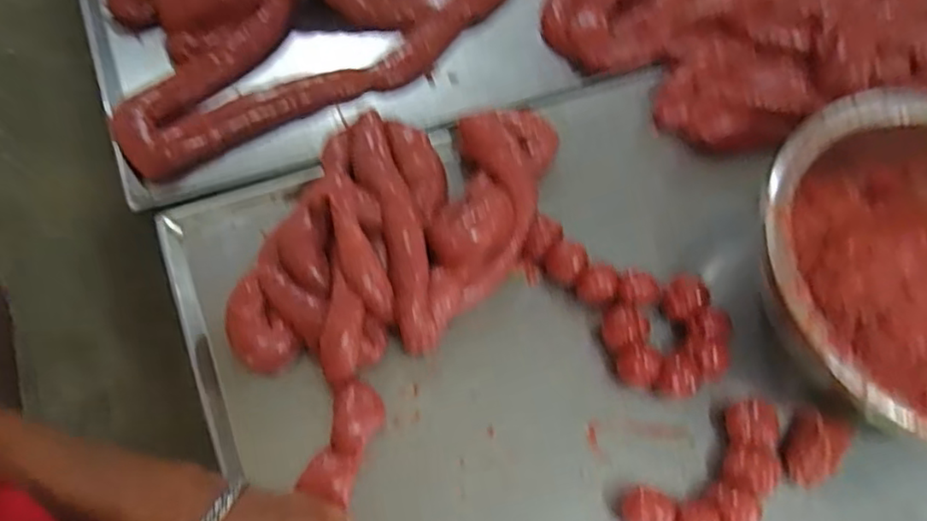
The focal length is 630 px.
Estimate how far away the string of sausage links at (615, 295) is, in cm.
51.6
